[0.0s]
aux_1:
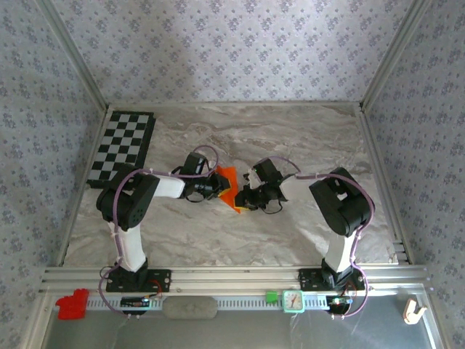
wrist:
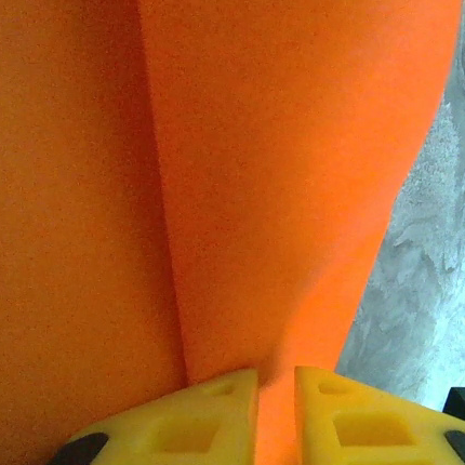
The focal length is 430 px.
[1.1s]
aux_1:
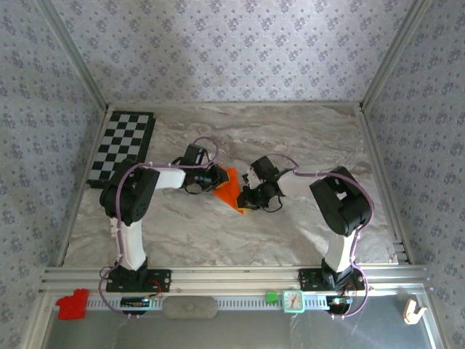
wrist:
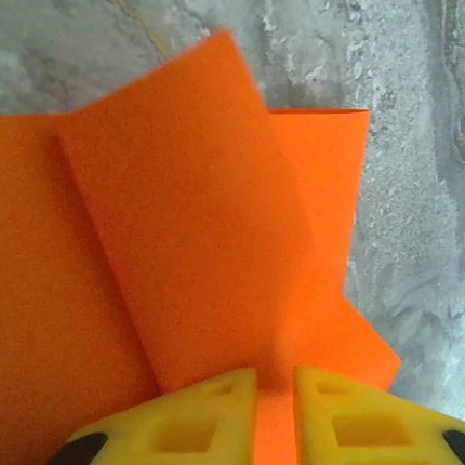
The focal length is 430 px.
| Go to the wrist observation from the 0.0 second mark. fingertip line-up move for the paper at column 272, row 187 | left by 0 mm, then up by 46 mm |
